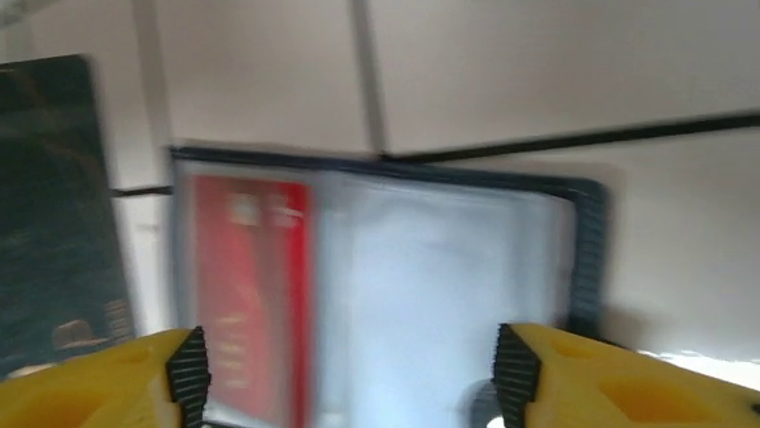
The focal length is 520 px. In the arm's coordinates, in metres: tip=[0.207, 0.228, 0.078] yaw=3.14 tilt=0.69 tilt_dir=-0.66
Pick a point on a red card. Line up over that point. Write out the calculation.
Red card: at (253, 221)
Going straight down, the gripper lands at: (475, 268)
Error right in the picture ≈ -0.077 m
Error up in the picture ≈ 0.009 m
Picture right, in the arm's axes = (cos(yaw), sin(yaw)) = (cos(3.14), sin(3.14)) = (-1.000, 0.002)
Picture up, in the arm's axes = (-sin(yaw), cos(yaw)) = (-0.002, -1.000)
Move = error right × picture right + error up × picture up = -0.077 × (-1.000, 0.002) + 0.009 × (-0.002, -1.000) = (0.077, -0.009) m
Target = tip + move = (0.207, 0.228) + (0.077, -0.009) = (0.284, 0.219) m
Distance to move = √(0.077² + (-0.009)²) = 0.078 m
Lined up already (within 0.02 m)? 0.078 ≥ 0.02, so no
